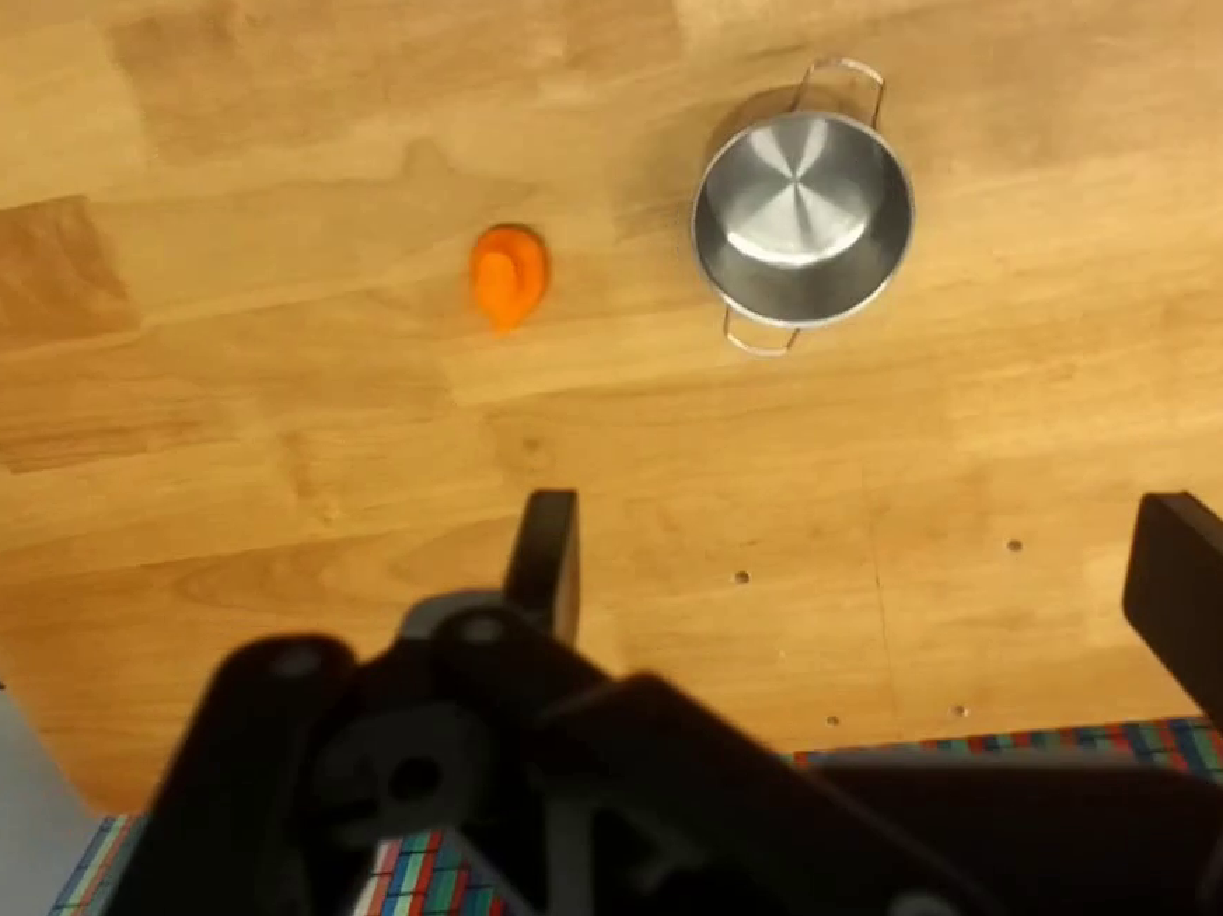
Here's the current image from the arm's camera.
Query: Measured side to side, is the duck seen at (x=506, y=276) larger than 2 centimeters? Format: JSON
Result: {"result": true}
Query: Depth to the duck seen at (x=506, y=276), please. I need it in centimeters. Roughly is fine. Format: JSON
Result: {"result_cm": 49}
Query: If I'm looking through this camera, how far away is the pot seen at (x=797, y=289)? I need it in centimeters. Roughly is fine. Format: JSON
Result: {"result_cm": 49}
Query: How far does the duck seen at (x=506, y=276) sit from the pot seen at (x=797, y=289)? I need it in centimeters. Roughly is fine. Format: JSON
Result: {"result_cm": 14}
